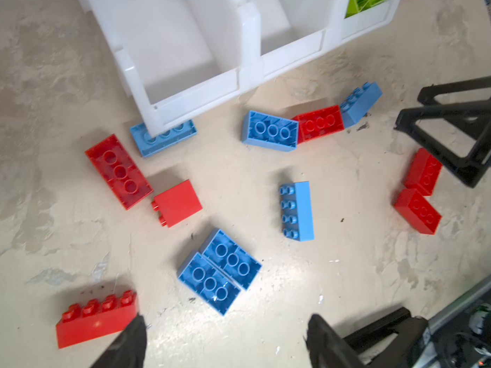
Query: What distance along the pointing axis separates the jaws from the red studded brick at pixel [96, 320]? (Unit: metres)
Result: 0.077
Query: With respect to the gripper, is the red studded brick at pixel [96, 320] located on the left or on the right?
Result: left
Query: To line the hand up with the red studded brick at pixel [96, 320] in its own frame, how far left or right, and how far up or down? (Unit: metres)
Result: 0.112 to the left; 0.101 down
